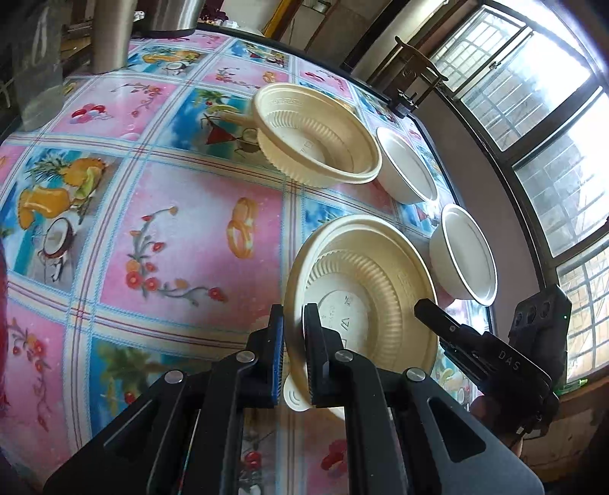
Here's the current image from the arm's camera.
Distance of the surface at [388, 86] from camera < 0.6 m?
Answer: No.
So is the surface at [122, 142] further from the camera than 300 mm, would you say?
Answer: No.
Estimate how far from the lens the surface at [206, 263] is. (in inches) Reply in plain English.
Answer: In this image, the depth of the surface at [206, 263] is roughly 6.0 in.
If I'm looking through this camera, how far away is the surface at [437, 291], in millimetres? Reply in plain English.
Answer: The distance from the camera to the surface at [437, 291] is 258 mm.
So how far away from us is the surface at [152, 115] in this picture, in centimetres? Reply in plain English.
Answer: Seen from the camera, the surface at [152, 115] lies at a depth of 18.3 cm.
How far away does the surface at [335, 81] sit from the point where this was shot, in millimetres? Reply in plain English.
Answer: From where the picture was taken, the surface at [335, 81] is about 425 mm away.
